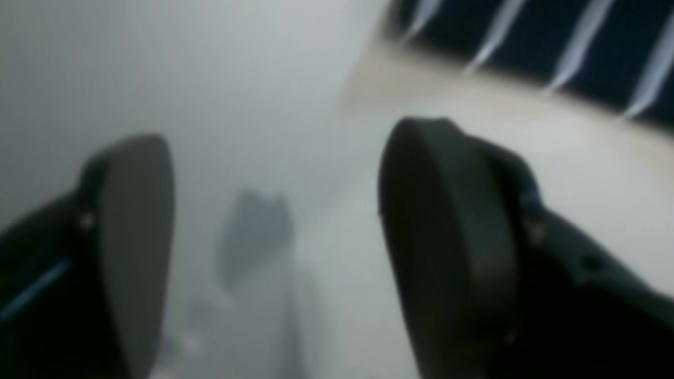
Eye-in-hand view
Not the pixel distance, the real one: how far is pixel x=75, y=169 from pixel x=668, y=175 in cm? Return JSON.
=> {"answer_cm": 21.4}
how far away is pixel x=322, y=357 from the camera in this shot
Measure in cm. Return JSON.
=> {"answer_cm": 21.6}
Does pixel x=420, y=49 fall at a range of less than 28 centimetres from the camera? Return JSON.
=> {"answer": true}
How far into the scene is pixel x=668, y=175, counting from the camera in cm? Return JSON.
=> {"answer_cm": 21.2}
Give me the depth of pixel x=288, y=342. Measure in cm. Return JSON.
=> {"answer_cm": 21.7}
Pixel x=75, y=169 is how far from the camera in cm? Return JSON.
=> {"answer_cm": 22.0}
